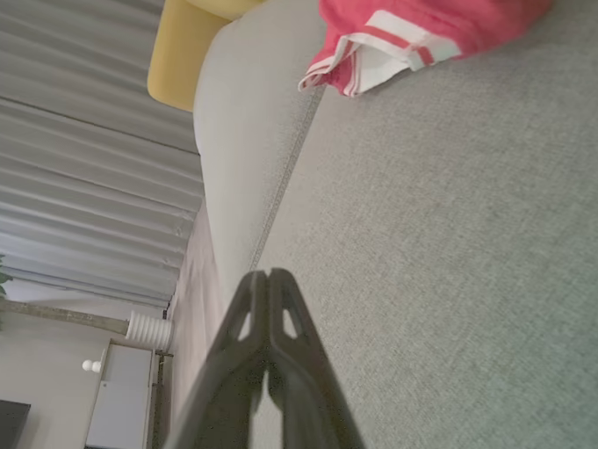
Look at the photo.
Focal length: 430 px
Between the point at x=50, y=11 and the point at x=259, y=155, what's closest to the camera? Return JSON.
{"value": "point at x=259, y=155"}

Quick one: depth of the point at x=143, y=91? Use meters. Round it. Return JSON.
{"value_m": 3.4}

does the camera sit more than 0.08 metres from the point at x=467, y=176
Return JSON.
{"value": true}

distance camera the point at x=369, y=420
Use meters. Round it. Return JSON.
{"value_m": 0.2}

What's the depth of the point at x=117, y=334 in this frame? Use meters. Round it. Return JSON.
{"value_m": 3.4}

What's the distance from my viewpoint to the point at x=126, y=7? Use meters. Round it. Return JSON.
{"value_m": 3.2}

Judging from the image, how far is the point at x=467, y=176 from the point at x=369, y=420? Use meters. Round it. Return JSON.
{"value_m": 0.1}

